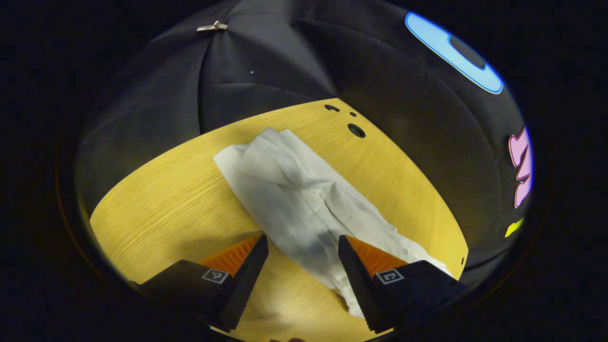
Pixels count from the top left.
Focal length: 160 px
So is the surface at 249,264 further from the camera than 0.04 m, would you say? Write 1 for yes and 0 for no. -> 1
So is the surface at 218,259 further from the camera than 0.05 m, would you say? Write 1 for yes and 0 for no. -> 1
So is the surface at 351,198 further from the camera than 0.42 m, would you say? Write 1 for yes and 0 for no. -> 0
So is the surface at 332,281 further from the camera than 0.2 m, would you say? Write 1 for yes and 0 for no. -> 0
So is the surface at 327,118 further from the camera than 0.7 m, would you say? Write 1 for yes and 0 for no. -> 0
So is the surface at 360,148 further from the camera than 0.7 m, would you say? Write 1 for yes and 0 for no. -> 0
